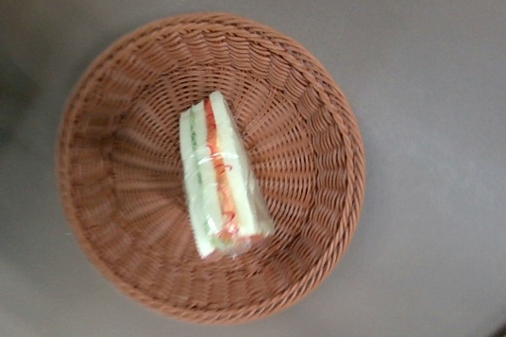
Planning a pinch grasp on the round reddish-brown wicker basket at pixel column 118, row 167: how wide is it?
28.2 centimeters

The sandwich at pixel column 220, row 181 or the round reddish-brown wicker basket at pixel column 118, row 167: which one is nearer the camera?
the sandwich

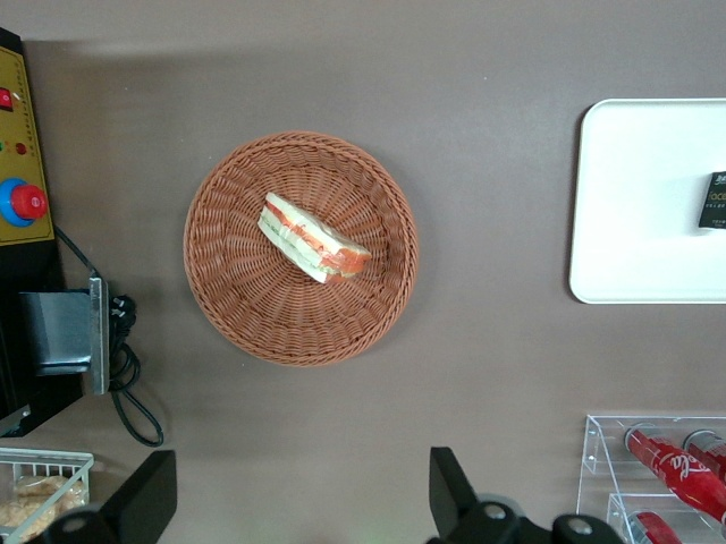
Planning a pinch grasp on the basket at pixel column 227, row 285: how wide is it?
28.8 centimeters

The basket at pixel column 227, row 285 or the sandwich at pixel column 314, row 238: which one is nearer the camera?
the sandwich

